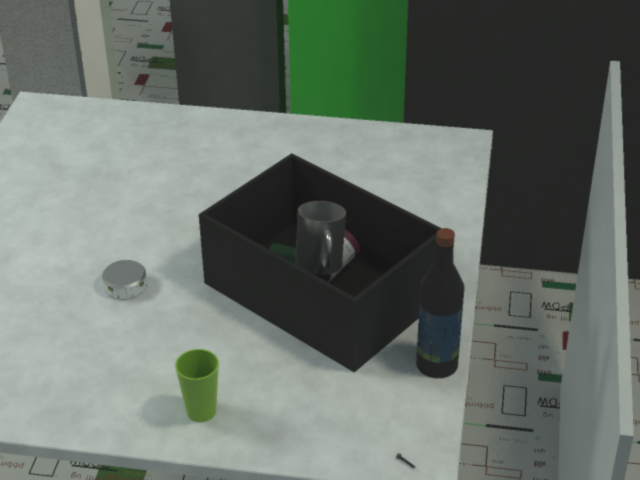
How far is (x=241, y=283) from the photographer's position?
243.0 cm

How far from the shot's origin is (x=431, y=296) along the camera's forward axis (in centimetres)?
219.9

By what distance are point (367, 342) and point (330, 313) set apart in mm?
91

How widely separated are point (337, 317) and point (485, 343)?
1.343 meters

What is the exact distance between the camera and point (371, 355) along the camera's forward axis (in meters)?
2.348

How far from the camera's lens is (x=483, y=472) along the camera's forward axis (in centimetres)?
318.4

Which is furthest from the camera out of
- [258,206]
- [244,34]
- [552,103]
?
[244,34]

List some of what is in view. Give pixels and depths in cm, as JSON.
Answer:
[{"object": "cup", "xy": [198, 383], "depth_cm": 216.0}, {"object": "mug", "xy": [320, 237], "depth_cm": 234.3}]

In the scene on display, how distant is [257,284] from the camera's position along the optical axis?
2395 mm

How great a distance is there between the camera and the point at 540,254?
3740mm

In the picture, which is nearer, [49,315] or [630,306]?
[49,315]

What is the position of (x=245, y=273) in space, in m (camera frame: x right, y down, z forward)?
(-0.138, 0.062, 2.404)

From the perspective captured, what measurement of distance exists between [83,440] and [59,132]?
95.4cm

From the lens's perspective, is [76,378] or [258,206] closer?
[76,378]

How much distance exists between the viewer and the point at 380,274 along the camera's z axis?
2.531m

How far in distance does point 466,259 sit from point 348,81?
140.4 centimetres

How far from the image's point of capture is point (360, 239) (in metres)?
2.538

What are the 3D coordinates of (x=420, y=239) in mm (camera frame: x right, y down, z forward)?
(188, -1, 2417)
